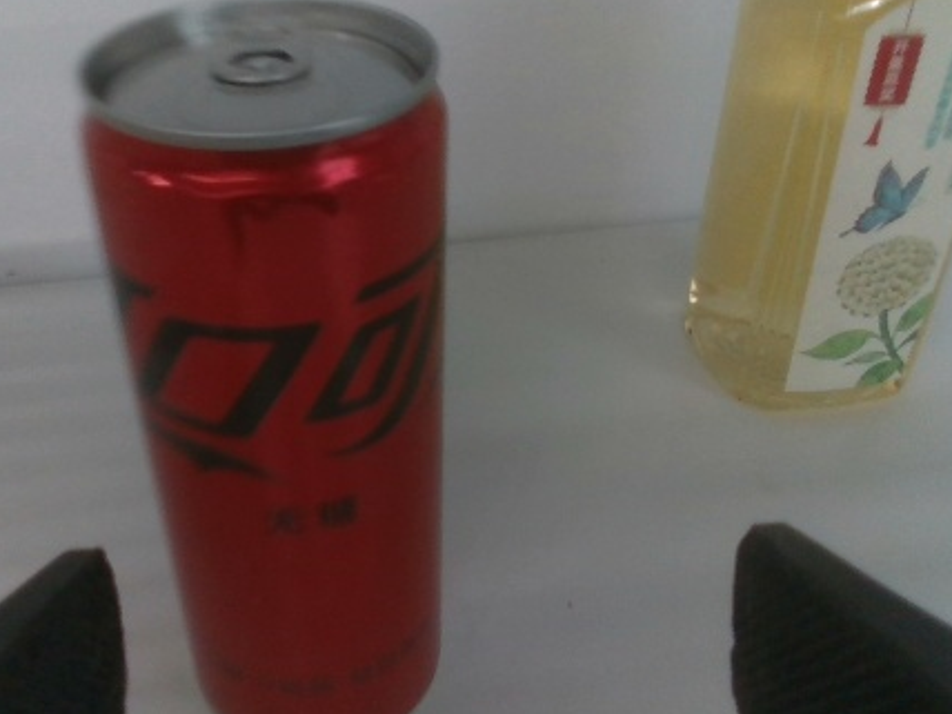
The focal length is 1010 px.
1. Relative to the hand, does the slim red soda can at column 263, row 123 fall on the left or right?
Left.
2. Relative to the hand, does the yellow bottle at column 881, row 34 fall on the left or right?
Right.
3. Along the gripper's forward direction, how far do the fingertips have left to the yellow bottle? Round it.
14 cm.
4. Forward gap along the approach axis between gripper tips and the slim red soda can? Round it.
4 cm.
5. Which way, up or down in its own camera frame, should the end effector shift to point directly at the slim red soda can?
Up.
